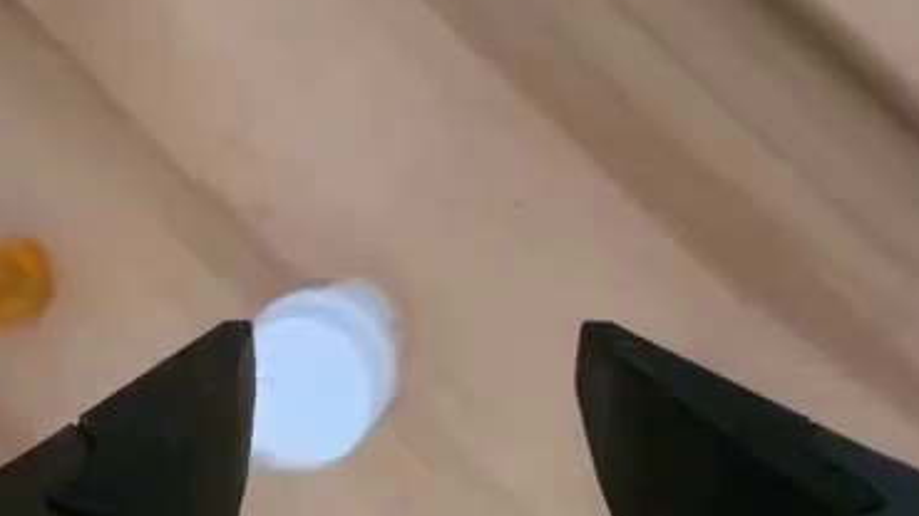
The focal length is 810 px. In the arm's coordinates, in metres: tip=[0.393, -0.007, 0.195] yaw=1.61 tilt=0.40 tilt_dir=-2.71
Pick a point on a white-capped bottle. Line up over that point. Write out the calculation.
White-capped bottle: pixel (316, 370)
Where the gripper would land: (462, 266)
Offset right in the picture: about -0.037 m
Offset up in the picture: about -0.024 m
Picture right, in the arm's axes = (cos(yaw), sin(yaw)) = (cos(1.61), sin(1.61)) = (-0.039, 0.999)
Picture up, in the arm's axes = (-sin(yaw), cos(yaw)) = (-0.999, -0.039)
Move = offset right * picture right + offset up * picture up = -0.037 * (-0.039, 0.999) + (-0.024) * (-0.999, -0.039) = (0.025, -0.036) m
Target = tip + move = (0.393, -0.007) + (0.025, -0.036) = (0.418, -0.043) m
Length of the move = sqrt(0.025^2 + (-0.036)^2) = 0.044 m
Already lined up (within 0.02 m)? 0.044 >= 0.02, so no
